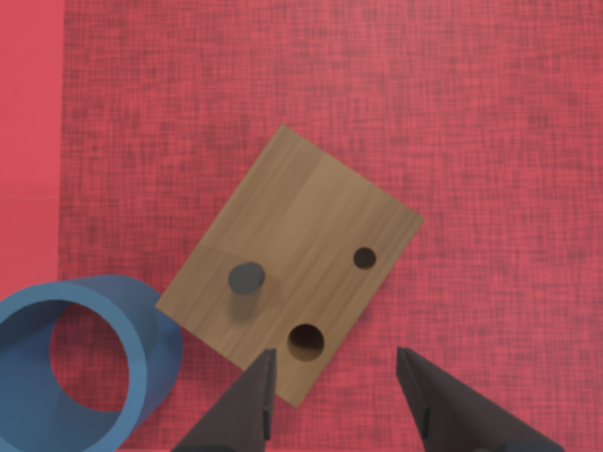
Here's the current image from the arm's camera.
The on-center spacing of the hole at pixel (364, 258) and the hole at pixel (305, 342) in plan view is 0.048 meters.
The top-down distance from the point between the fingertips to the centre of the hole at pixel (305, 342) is 0.014 meters.
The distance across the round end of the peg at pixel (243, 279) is 0.013 meters.
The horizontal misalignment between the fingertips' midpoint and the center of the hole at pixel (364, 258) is 0.035 meters.
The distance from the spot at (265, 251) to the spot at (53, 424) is 0.157 meters.
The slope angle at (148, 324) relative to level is 90 deg.
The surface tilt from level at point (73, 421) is 90 deg.
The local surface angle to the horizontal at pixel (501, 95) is 0 deg.
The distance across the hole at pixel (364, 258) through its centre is 0.011 meters.
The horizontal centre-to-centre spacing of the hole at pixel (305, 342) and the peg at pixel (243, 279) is 0.040 meters.
